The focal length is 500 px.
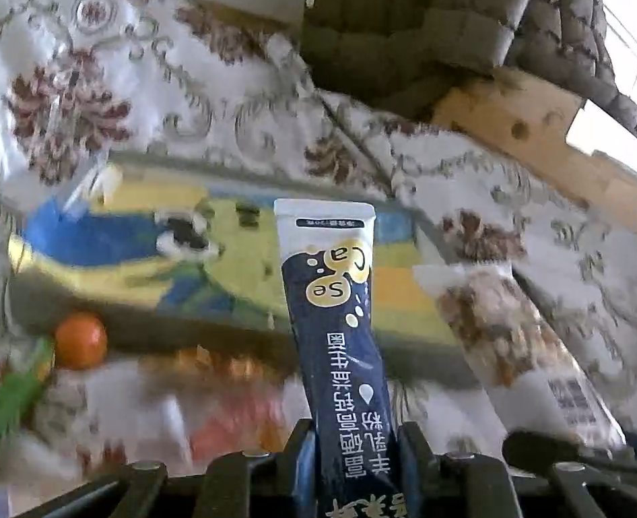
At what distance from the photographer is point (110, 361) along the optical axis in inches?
10.91

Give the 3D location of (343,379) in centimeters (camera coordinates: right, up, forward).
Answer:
(0.7, -3.6, 14.7)

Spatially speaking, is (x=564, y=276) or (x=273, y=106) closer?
(x=564, y=276)

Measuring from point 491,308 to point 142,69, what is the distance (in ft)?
1.752

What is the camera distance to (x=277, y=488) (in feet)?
0.305

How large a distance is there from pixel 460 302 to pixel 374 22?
71.7cm

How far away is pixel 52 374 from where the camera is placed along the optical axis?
24.7 centimetres

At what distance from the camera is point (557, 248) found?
1.612 feet

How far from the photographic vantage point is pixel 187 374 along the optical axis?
27.8 centimetres

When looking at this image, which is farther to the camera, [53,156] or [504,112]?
[504,112]

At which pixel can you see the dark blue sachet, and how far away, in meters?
[343,361], 0.152 meters

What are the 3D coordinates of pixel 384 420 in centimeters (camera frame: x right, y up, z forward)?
(1.8, -4.5, 13.5)

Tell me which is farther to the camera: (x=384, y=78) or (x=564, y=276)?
(x=384, y=78)

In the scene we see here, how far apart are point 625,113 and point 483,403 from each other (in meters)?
0.743

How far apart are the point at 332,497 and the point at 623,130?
796 mm

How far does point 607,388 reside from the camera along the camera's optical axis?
1.161 feet

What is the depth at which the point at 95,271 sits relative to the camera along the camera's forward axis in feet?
1.154

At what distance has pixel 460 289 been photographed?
0.832 feet
